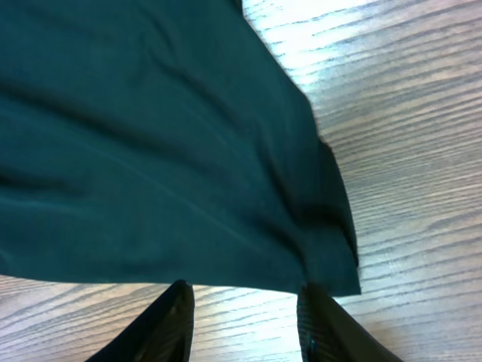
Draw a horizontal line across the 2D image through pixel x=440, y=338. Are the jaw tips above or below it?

above

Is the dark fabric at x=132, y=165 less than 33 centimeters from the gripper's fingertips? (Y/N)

Y

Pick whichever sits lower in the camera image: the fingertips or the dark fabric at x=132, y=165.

the fingertips

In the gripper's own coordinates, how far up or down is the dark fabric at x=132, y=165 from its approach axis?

down 2.3 centimeters

